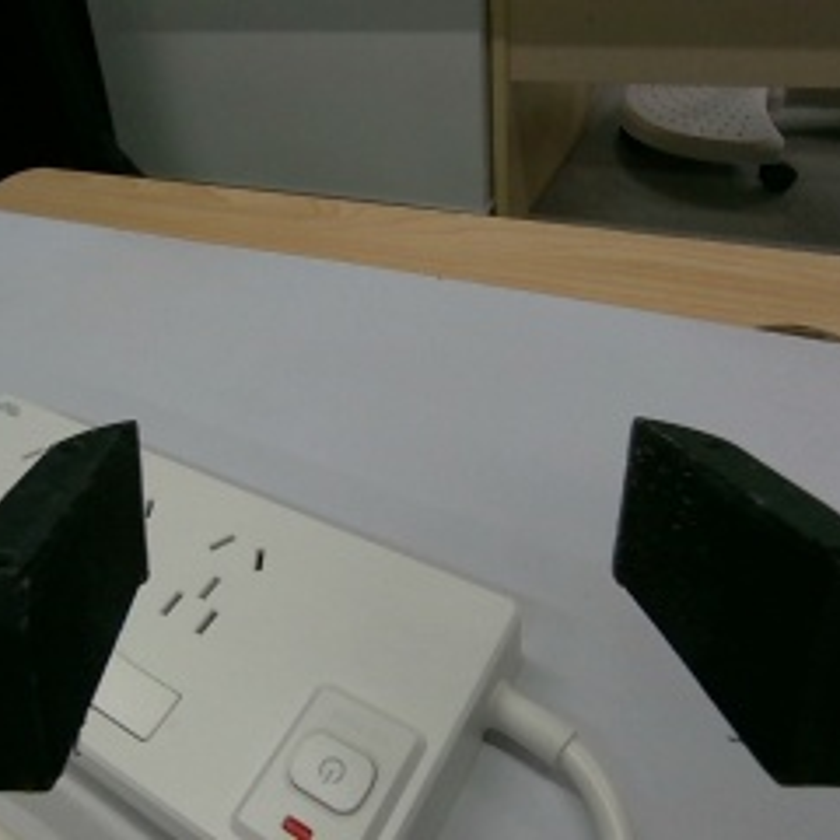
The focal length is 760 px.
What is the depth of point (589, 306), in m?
0.317
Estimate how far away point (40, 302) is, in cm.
39.5
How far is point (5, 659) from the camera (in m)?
0.067
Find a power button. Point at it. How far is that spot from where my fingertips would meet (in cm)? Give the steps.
Where the fingertips would meet: pixel (377, 463), depth ≈ 11.2 cm
Power button: pixel (337, 775), depth ≈ 16.4 cm
Ahead = object depth - fingertip depth = 16.4 - 11.2 = 5.2 cm
Right of the fingertips ≈ -0.4 cm
Down from the fingertips ≈ 7.0 cm
Straight-line distance = sqrt(ahead^2 + right^2 + down^2) = sqrt(5.2^2 + (-0.4)^2 + 7.0^2) = 8.7 cm
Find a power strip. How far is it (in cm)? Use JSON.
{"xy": [176, 607], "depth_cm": 20.6}
